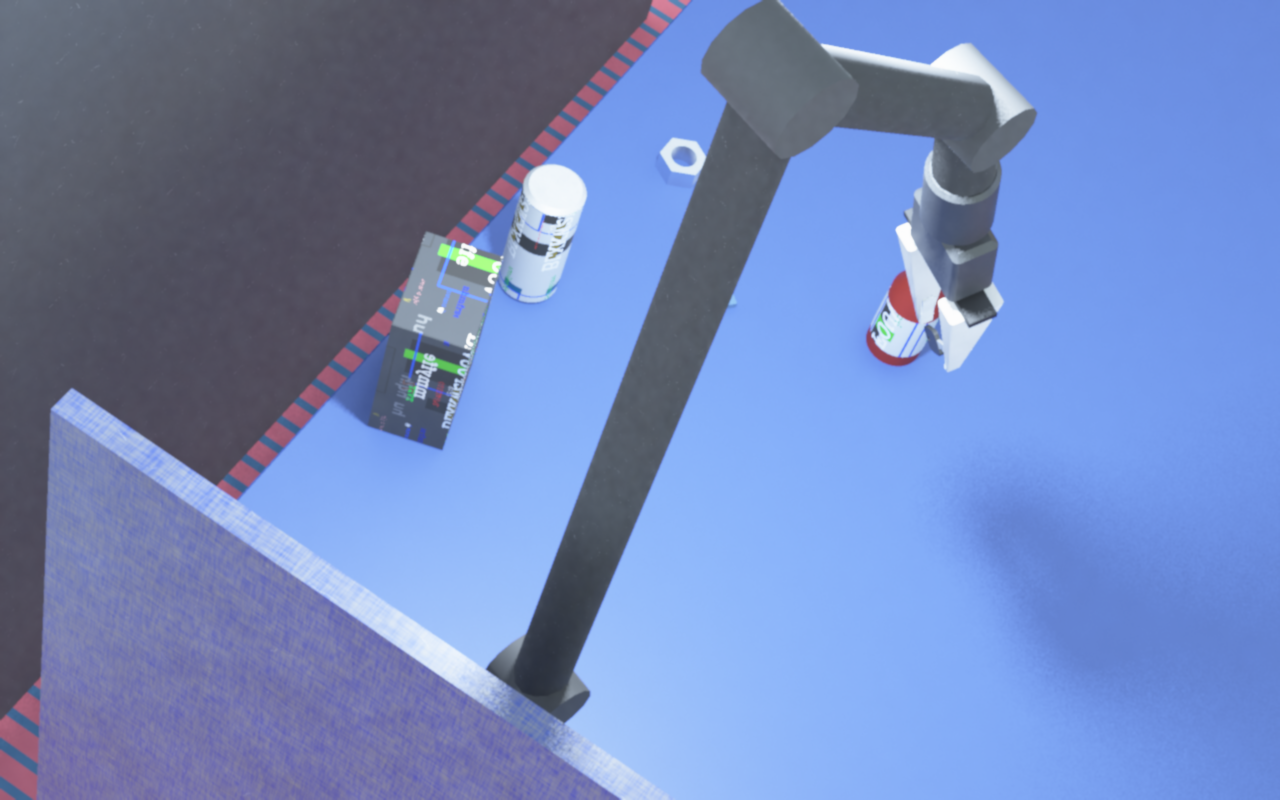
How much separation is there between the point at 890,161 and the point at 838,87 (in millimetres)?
1141

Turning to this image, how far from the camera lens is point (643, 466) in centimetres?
147.6

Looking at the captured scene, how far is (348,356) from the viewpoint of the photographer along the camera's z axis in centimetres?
320.3

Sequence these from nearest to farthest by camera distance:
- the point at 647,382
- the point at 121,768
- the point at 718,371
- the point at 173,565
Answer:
the point at 647,382, the point at 173,565, the point at 121,768, the point at 718,371

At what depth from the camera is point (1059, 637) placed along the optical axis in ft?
6.798

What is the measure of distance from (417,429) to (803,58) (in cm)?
89.8

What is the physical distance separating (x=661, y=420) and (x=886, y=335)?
0.759 m

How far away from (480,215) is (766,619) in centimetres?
145.5

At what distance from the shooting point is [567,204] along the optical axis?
203.6 cm

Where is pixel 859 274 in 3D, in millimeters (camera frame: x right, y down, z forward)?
(198, -113, 2236)

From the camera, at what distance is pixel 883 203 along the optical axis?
2.288 m

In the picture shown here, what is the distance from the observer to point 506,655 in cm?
174.6

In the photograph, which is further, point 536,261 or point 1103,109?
point 1103,109

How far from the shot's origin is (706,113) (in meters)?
2.300

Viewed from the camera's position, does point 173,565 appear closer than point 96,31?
Yes

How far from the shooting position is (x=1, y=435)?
2320mm

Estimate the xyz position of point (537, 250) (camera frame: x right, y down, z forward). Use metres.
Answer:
(-0.086, -0.125, 2.073)
